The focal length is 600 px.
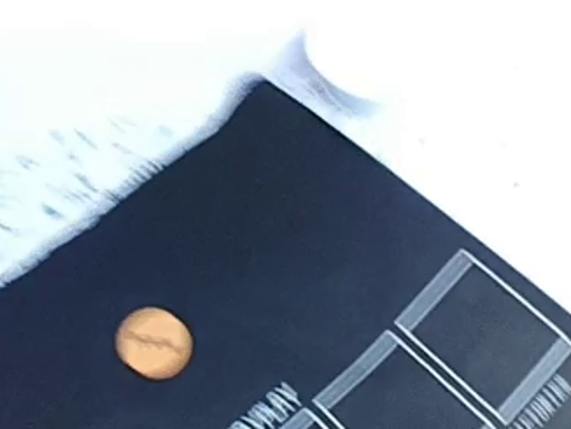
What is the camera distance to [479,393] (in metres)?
0.37

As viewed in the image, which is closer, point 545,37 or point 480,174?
point 480,174

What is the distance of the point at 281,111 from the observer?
505 millimetres

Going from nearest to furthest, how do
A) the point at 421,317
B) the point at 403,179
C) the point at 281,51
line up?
the point at 421,317 < the point at 403,179 < the point at 281,51

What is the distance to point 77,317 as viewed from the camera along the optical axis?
0.43 meters

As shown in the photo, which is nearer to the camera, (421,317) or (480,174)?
(421,317)

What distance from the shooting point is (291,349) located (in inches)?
16.01

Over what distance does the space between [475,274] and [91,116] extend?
0.37 meters

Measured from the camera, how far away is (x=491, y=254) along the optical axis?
1.348ft

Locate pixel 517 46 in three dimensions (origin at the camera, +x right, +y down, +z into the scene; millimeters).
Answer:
(230, -161, 540)

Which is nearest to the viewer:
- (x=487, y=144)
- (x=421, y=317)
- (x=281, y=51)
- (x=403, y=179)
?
(x=421, y=317)

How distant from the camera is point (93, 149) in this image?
52.5cm

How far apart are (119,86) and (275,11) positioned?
158mm

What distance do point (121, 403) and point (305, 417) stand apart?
0.13 metres

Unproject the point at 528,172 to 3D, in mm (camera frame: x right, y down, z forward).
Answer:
(201, -32, 466)

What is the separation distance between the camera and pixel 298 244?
445 mm

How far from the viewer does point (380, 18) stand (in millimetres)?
500

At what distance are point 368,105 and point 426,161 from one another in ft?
0.22

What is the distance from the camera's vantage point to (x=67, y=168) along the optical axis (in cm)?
51.6

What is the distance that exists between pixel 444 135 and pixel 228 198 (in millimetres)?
189

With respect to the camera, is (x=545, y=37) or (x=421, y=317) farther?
(x=545, y=37)

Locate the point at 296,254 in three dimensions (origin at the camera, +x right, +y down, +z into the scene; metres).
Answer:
(0.008, 0.030, 0.440)

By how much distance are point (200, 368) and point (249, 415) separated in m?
0.05
